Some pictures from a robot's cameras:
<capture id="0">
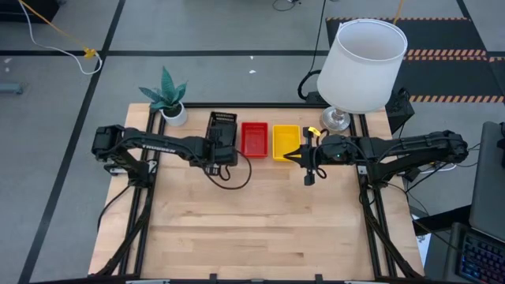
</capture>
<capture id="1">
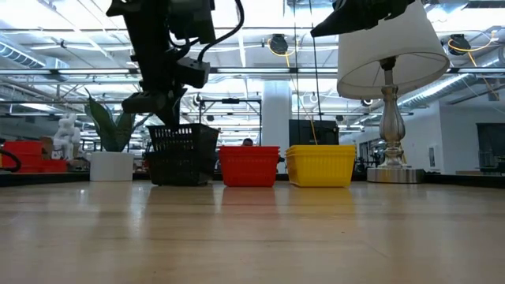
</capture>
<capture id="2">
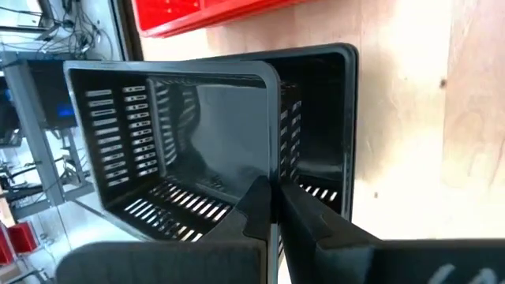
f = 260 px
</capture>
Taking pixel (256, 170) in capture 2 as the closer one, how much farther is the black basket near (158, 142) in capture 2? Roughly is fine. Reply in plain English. How much farther the black basket near (158, 142) in capture 2 is than pixel (256, 170) in capture 2 from the camera: 4 centimeters.
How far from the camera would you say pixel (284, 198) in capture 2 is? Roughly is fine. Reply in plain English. From the look of it, pixel (284, 198) in capture 2 is 9 centimeters from the camera.
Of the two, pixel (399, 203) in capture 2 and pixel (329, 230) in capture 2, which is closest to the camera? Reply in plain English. Weighing pixel (399, 203) in capture 2 against pixel (329, 230) in capture 2 for camera distance, the nearer is pixel (329, 230) in capture 2.
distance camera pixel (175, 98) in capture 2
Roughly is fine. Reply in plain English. Measured from the camera, pixel (175, 98) in capture 2 is 20 centimeters away.
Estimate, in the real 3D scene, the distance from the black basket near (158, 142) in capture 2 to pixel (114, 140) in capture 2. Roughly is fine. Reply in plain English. The vector from the black basket near (158, 142) in capture 2 to pixel (114, 140) in capture 2 has a length of 3 centimeters.
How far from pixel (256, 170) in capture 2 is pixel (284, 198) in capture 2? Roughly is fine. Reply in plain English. The 3D distance between pixel (284, 198) in capture 2 and pixel (256, 170) in capture 2 comes to 9 centimeters.
